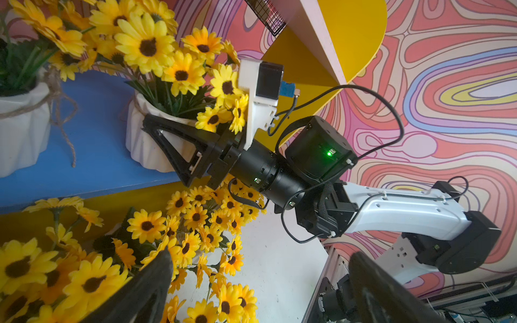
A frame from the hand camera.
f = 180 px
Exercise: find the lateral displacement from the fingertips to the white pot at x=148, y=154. left: 13.4 centimeters
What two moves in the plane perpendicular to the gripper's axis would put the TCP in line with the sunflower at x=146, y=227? left: 12.7 centimeters and down: 6.8 centimeters
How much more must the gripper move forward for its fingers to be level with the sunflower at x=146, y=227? approx. 8.7 centimeters
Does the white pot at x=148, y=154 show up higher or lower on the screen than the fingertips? higher
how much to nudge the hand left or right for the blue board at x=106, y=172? left: 17.7 centimeters
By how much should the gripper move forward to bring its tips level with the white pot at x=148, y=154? approx. 13.4 centimeters
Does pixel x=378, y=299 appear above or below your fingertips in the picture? below
